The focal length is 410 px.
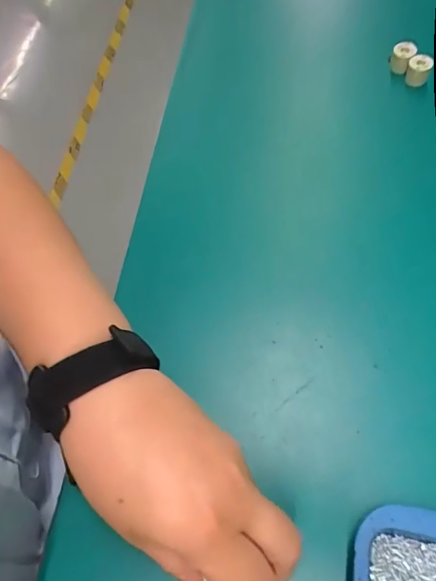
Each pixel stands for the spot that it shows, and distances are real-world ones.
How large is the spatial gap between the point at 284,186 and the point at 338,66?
0.343m

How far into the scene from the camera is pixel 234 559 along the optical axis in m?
0.178

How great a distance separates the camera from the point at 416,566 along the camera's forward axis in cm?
21.5

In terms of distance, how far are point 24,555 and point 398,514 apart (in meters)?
0.213

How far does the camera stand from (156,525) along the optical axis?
0.178m

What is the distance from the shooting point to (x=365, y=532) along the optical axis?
0.700 ft

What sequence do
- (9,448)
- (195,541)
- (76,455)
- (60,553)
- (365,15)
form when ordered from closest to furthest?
(195,541)
(76,455)
(9,448)
(60,553)
(365,15)

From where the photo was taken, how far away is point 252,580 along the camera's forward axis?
0.597ft

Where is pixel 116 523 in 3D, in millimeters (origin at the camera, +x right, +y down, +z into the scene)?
(-47, 107, 189)

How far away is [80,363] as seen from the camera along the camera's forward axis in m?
0.213

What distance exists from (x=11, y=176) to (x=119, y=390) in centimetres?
17.5

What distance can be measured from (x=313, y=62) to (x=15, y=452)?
1.117 m

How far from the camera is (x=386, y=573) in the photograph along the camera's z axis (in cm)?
21.6

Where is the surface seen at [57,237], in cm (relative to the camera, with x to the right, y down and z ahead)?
(-10.6, -3.5, 27.2)

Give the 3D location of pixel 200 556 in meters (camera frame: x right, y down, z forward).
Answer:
(-0.008, 0.113, 0.174)

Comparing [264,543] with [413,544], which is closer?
[264,543]

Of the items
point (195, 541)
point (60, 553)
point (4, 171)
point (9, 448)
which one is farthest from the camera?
point (4, 171)

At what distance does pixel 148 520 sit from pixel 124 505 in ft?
0.043

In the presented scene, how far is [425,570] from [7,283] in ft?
0.933

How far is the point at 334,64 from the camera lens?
1.042 m

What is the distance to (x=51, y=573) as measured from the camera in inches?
9.88

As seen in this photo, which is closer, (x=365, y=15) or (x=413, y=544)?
(x=413, y=544)

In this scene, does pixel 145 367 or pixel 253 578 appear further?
pixel 145 367
